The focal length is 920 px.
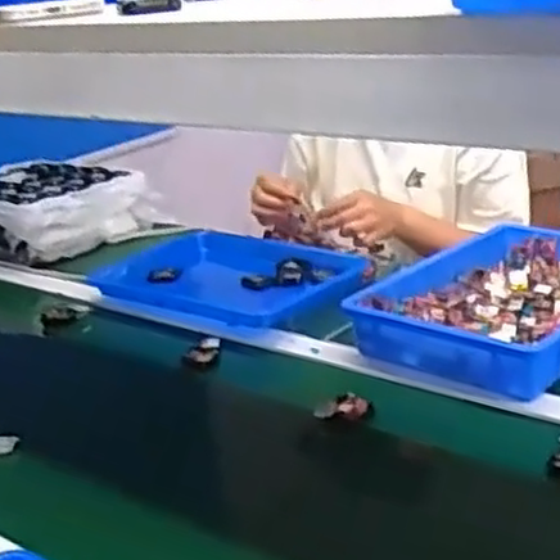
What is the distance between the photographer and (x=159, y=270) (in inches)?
50.75

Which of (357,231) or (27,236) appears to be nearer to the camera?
(357,231)

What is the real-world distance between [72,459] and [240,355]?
0.218 metres

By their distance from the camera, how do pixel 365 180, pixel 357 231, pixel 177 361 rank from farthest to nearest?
pixel 365 180, pixel 357 231, pixel 177 361

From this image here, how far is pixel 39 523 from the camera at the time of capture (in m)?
0.926

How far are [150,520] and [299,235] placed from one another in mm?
500

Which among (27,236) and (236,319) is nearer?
(236,319)

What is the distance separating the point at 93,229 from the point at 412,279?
55.5 centimetres

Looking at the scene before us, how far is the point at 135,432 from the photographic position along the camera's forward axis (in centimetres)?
98.8

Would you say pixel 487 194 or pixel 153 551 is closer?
pixel 153 551

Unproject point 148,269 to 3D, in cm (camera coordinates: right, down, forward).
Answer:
(-18.5, -1.6, 130.6)

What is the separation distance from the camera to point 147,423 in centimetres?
99.8

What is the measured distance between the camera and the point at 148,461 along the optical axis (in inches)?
39.34

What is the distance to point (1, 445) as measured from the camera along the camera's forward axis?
89.0 centimetres

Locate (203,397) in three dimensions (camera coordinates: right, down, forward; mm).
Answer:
(-84, 129, 1032)

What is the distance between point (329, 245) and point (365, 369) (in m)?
0.350

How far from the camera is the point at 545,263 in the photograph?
1157mm

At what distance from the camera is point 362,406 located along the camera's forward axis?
913 mm

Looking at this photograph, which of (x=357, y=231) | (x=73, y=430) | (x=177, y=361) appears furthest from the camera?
(x=357, y=231)

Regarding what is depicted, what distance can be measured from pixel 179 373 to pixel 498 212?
0.531 m

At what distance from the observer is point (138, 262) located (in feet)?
4.410

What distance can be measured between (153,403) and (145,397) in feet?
0.044

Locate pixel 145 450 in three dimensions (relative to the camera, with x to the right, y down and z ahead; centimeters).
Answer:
(-14.2, 18.0, 99.7)
